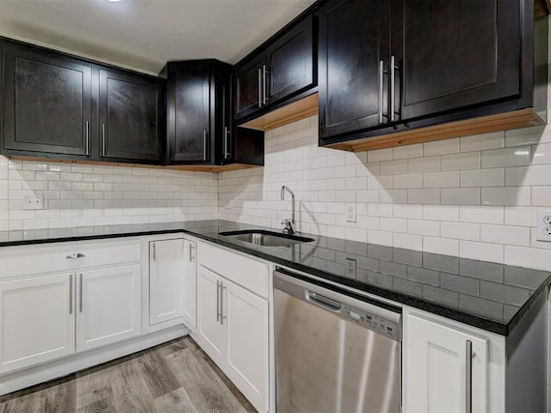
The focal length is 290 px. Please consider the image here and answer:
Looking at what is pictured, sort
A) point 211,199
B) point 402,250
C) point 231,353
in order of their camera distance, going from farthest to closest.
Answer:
point 211,199, point 231,353, point 402,250

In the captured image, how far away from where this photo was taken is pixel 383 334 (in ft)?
3.08

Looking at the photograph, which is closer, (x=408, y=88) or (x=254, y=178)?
(x=408, y=88)

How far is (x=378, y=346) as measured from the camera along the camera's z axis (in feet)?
3.16

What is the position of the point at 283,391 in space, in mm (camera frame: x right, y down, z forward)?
(36, 877, 1392)

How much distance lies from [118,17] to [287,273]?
1945mm

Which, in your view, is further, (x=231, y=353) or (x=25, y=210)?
(x=25, y=210)

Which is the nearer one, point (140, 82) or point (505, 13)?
point (505, 13)

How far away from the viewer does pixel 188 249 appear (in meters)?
2.31

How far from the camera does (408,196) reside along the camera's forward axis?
1.51m

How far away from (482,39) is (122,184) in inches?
106

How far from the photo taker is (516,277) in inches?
40.7

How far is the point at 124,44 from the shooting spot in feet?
7.27

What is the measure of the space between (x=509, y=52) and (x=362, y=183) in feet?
2.97

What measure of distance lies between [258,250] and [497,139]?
3.75ft

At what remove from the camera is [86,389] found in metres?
1.83

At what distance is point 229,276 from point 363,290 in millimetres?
977

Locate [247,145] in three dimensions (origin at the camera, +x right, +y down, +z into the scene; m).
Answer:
(-0.24, -0.52, 2.49)

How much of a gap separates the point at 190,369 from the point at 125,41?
243 cm

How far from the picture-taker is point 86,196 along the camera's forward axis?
2.48 m

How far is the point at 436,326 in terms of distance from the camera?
807mm

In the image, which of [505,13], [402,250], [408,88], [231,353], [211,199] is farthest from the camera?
[211,199]

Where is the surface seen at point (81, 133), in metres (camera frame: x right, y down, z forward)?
(-1.46, -0.55, 2.20)
